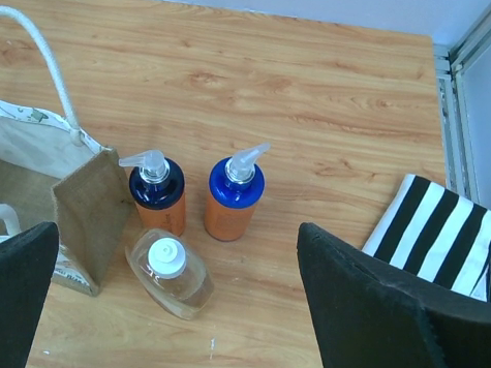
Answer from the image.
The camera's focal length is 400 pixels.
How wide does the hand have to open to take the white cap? Approx. 31 mm.
